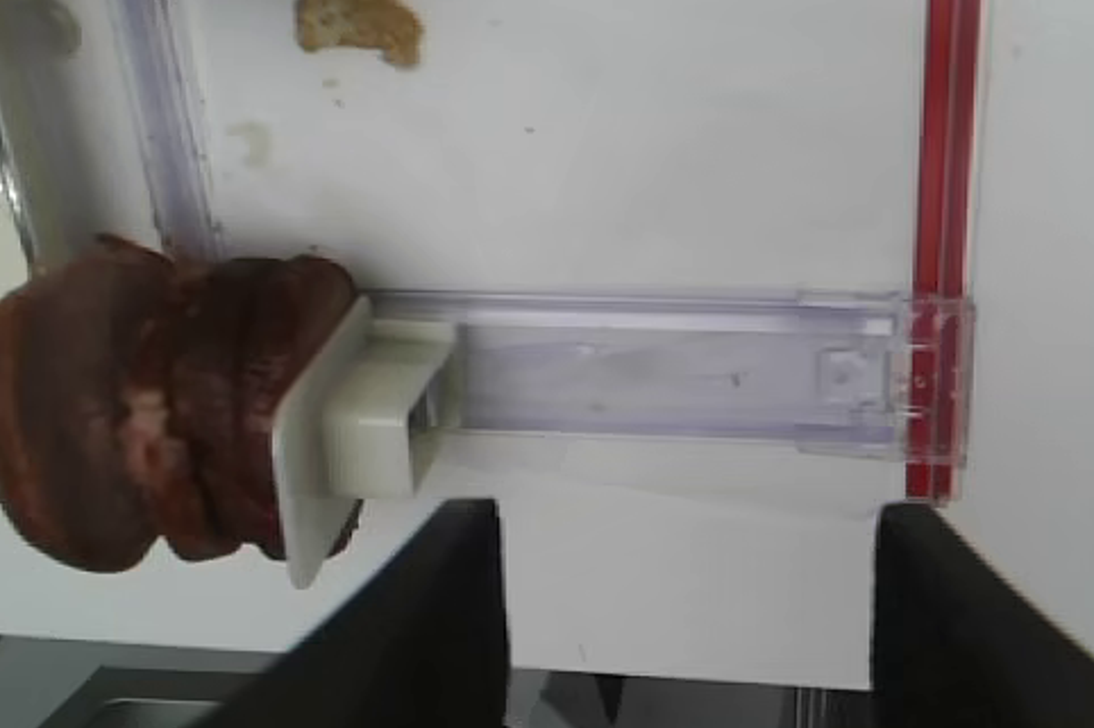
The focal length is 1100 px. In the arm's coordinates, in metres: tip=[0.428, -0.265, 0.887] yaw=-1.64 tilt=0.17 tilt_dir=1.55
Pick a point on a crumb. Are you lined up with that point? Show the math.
Crumb: at (350, 10)
Where the gripper would land: (786, 224)
Gap right in the picture ≈ -0.089 m
Gap up in the picture ≈ 0.041 m
Picture right, in the arm's axes = (cos(yaw), sin(yaw)) = (cos(-1.64), sin(-1.64)) = (-0.069, -0.998)
Picture up, in the arm's axes = (-sin(yaw), cos(yaw)) = (0.998, -0.069)
Move = gap right · picture right + gap up · picture up = -0.089 · (-0.069, -0.998) + 0.041 · (0.998, -0.069) = (0.047, 0.086) m
Target = tip + move = (0.428, -0.265) + (0.047, 0.086) = (0.475, -0.179) m
Distance to move = √(0.047² + 0.086²) = 0.098 m
Lined up (within 0.02 m)? 0.098 ≥ 0.02, so no
